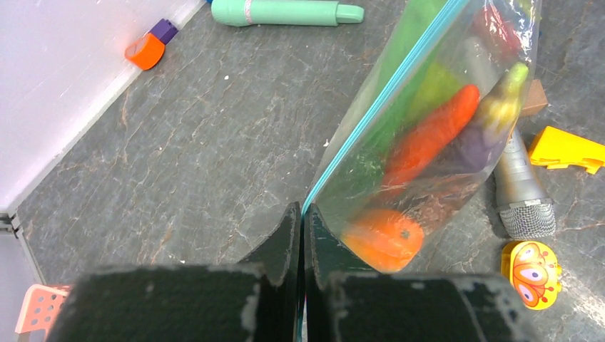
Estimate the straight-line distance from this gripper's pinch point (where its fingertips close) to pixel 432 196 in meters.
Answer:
0.126

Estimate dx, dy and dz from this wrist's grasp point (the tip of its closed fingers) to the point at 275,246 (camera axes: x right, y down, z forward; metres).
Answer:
(-0.007, 0.004, -0.058)

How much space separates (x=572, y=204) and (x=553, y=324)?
0.124 metres

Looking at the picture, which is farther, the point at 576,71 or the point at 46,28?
the point at 46,28

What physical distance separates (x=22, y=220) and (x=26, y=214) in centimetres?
1.5

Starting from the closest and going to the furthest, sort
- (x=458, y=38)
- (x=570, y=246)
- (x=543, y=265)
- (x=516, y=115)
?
(x=458, y=38) → (x=516, y=115) → (x=543, y=265) → (x=570, y=246)

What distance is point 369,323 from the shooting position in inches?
1.17

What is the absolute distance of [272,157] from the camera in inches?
17.13

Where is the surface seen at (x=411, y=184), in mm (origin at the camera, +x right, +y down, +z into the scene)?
(75, 9, 222)

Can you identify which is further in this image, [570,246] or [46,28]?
[46,28]

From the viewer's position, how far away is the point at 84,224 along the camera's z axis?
1.694 ft

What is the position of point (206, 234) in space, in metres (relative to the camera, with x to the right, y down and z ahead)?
(-0.145, 0.090, 0.443)

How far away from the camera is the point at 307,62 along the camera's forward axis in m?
0.449

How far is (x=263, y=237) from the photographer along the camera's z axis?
416 mm

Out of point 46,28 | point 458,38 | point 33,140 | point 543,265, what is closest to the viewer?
point 458,38

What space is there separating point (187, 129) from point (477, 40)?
16.86 inches

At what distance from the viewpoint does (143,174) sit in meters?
0.499

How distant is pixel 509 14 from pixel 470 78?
37 millimetres

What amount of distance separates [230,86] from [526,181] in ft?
1.341

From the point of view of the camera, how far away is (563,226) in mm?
319

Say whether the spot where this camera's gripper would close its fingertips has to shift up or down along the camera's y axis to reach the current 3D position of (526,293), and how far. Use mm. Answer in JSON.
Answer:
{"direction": "down", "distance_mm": 97}

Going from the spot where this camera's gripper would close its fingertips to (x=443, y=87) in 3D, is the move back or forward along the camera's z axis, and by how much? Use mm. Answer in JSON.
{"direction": "forward", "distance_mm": 36}

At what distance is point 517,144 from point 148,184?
0.505m

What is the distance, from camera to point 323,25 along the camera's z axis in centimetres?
43.8

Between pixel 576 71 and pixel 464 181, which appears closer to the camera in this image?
pixel 464 181

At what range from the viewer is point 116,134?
0.535 meters

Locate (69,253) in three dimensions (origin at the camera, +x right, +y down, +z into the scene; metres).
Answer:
(-0.400, 0.137, 0.513)
